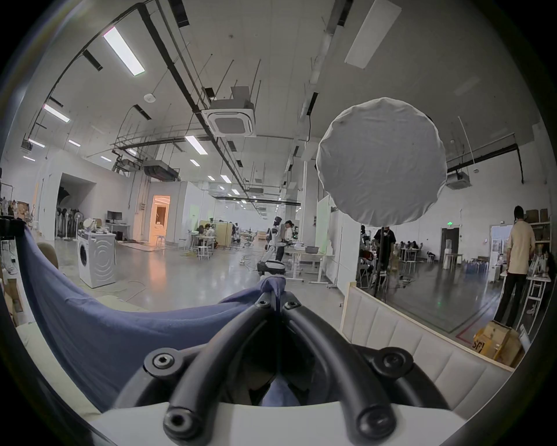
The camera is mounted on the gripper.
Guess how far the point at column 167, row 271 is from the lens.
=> 129.8 in.
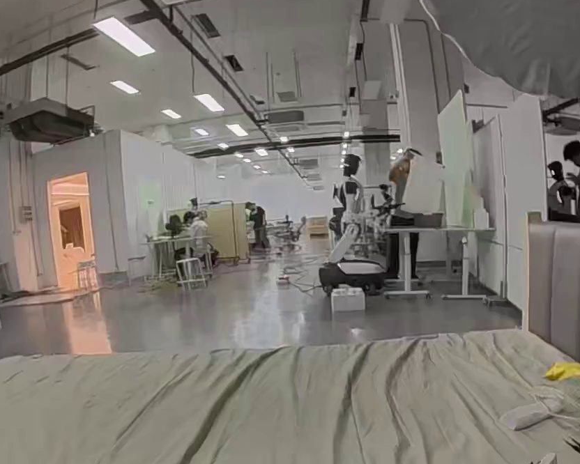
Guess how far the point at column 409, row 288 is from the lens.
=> 156.3 in.
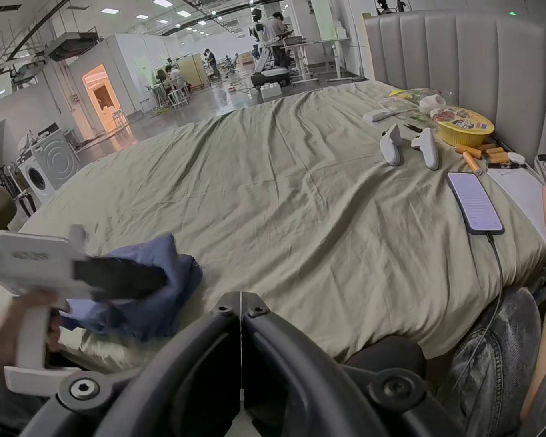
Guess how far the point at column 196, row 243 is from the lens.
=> 15.4 in.
